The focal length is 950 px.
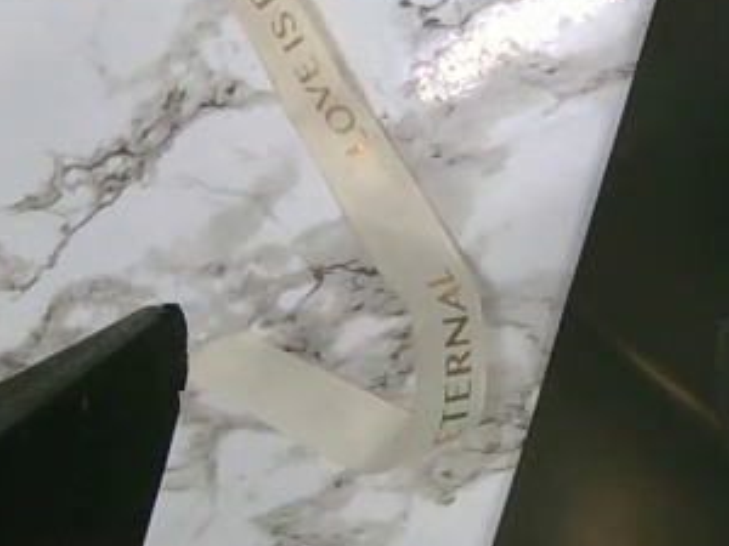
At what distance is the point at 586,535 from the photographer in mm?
306

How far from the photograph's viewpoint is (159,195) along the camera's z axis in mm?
334

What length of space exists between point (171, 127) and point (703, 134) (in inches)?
6.82

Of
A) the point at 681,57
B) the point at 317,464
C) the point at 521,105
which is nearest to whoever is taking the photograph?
the point at 681,57

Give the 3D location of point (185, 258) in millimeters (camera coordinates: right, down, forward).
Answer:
(-60, -6, 336)

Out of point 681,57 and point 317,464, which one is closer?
point 681,57

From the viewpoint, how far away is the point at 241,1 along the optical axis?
0.302m

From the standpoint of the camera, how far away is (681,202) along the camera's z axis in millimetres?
268

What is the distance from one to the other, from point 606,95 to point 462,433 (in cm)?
11.8

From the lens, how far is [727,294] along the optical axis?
26.9 cm

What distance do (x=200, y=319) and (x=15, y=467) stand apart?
9.29 inches

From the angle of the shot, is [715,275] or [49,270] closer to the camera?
[715,275]

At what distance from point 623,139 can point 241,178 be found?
0.126 metres

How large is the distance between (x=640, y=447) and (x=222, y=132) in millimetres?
168

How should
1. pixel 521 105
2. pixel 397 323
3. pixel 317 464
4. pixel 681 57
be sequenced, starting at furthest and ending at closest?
pixel 317 464
pixel 397 323
pixel 521 105
pixel 681 57

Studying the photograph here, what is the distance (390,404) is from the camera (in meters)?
0.321

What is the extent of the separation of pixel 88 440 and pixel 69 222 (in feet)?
0.790

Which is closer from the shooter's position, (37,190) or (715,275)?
(715,275)

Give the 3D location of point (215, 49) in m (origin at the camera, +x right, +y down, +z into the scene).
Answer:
(-0.048, -0.073, 0.312)

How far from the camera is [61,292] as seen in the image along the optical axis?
358 mm

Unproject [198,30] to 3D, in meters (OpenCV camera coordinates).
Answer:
(-0.053, -0.079, 0.313)

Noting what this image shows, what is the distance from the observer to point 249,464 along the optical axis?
0.347 metres

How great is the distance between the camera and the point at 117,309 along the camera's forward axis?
351 mm
